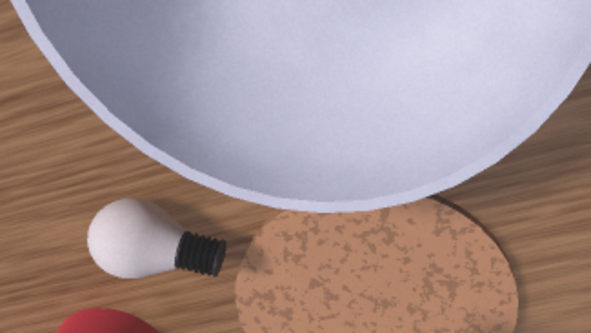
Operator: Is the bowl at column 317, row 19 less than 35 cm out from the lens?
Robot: yes
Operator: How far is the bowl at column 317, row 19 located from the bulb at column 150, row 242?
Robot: ~7.9 cm
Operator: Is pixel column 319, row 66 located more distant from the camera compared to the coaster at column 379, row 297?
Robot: no
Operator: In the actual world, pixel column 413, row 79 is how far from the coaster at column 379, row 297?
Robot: ~7.7 cm
